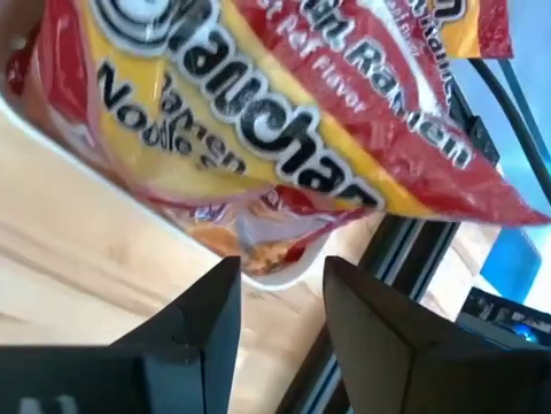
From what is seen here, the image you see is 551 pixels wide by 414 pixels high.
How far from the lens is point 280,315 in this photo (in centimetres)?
26.5

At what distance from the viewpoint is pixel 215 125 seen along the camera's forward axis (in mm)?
77

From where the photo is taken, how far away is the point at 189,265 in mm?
214

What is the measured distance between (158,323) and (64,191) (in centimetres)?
13.2

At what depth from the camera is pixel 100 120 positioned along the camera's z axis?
0.268 feet

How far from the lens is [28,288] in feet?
0.541

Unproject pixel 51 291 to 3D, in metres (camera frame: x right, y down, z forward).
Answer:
(-0.109, 0.041, 0.171)

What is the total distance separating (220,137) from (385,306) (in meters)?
0.048

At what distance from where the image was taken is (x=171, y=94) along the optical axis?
0.075m

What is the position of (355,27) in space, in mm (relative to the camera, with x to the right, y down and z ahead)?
(15, -35, 73)

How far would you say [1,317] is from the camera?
0.160 m

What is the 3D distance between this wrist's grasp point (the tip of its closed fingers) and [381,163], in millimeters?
46

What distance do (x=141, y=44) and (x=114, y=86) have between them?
0.012 meters

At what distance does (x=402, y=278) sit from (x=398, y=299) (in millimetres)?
255

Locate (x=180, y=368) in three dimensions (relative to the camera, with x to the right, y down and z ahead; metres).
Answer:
(-0.012, 0.021, 0.047)

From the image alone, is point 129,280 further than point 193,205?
Yes

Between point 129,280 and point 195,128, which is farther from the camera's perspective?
point 129,280

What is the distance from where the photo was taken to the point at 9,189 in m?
0.154

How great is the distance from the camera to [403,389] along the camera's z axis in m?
0.063

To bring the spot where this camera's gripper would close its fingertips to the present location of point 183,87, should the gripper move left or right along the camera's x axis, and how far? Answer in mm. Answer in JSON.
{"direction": "left", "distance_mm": 21}

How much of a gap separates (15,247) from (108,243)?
1.61 inches

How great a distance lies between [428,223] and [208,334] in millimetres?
304

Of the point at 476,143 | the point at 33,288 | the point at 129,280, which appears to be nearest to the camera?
the point at 33,288

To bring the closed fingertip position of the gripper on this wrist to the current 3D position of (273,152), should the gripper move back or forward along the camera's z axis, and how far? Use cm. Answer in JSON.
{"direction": "back", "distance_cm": 3.1}

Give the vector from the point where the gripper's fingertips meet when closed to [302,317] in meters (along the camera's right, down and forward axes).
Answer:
(0.017, 0.063, 0.168)

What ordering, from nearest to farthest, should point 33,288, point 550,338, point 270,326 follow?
point 33,288 → point 270,326 → point 550,338
